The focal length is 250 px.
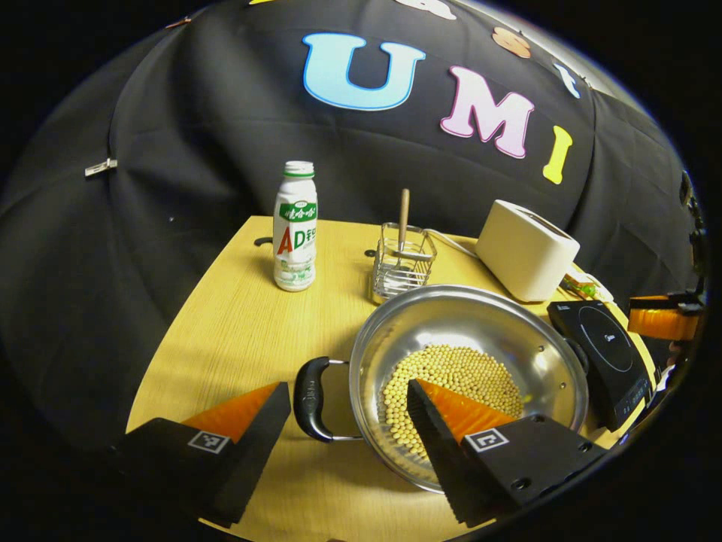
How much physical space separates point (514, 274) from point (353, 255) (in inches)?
13.30

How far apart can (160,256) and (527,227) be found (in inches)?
34.91

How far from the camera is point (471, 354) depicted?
28.0 centimetres

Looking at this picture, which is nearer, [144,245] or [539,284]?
[539,284]

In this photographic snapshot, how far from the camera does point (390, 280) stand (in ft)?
1.091

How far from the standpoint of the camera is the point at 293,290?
1.099 feet

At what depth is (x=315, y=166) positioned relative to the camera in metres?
0.565

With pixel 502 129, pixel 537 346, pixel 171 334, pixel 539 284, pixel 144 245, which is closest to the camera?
pixel 171 334

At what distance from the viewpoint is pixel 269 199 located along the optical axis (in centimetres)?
56.5

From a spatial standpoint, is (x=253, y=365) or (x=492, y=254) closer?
(x=253, y=365)

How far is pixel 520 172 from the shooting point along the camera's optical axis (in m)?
0.675

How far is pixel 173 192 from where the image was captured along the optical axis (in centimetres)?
45.9

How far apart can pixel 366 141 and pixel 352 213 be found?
237mm

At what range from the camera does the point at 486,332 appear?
29.2 centimetres

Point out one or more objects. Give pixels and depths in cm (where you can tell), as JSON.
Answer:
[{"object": "wooden table", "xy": [242, 331], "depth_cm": 25.0}, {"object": "white bottle", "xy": [295, 226], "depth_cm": 27.8}, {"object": "wire basket", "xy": [401, 260]}, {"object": "white toaster", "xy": [524, 248], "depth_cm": 40.1}, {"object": "cooktop", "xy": [599, 350]}, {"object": "steel pot", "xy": [468, 316], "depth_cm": 29.5}]

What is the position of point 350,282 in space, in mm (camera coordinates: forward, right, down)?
(382, -16, 21)

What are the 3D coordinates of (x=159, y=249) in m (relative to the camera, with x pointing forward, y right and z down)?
(0.487, -0.547, -0.072)

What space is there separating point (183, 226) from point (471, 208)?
2.940ft
